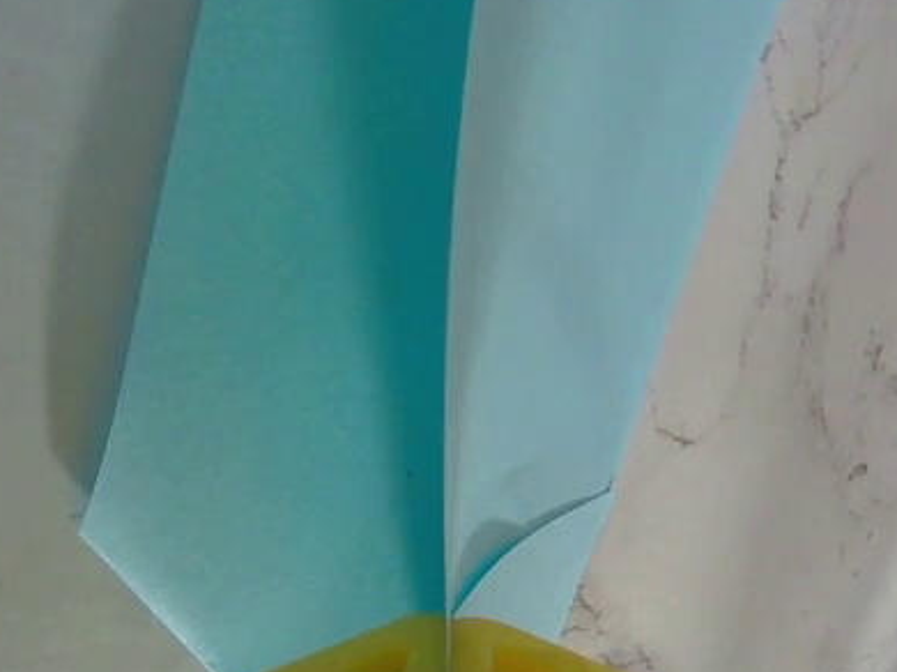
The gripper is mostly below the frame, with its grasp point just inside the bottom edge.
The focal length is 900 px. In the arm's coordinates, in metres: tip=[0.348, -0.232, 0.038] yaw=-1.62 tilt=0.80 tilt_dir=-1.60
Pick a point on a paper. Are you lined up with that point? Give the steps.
Paper: pixel (284, 502)
Spot straight below the gripper: (305, 557)
Gap right in the picture ≈ -0.001 m
Gap up in the picture ≈ 0.009 m
Picture right, in the arm's axes = (cos(yaw), sin(yaw)) = (cos(-1.62), sin(-1.62)) = (-0.049, -0.999)
Picture up, in the arm's axes = (-sin(yaw), cos(yaw)) = (0.999, -0.049)
Move = gap right * picture right + gap up * picture up = -0.001 * (-0.049, -0.999) + 0.009 * (0.999, -0.049) = (0.009, 0.001) m
Target = tip + move = (0.348, -0.232) + (0.009, 0.001) = (0.357, -0.231) m
Length of the move = sqrt(0.009^2 + 0.001^2) = 0.009 m
Lined up (within 0.02 m)? 0.009 < 0.02, so yes
